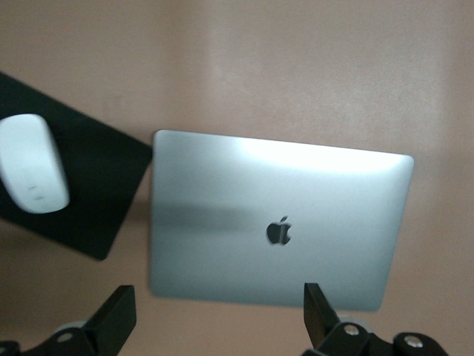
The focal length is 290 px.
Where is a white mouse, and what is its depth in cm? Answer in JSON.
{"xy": [31, 173], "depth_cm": 31.0}
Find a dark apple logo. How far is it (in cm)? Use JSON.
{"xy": [278, 230], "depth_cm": 35.1}
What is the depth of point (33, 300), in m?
0.368
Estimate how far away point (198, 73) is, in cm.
31.6
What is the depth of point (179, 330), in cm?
38.5
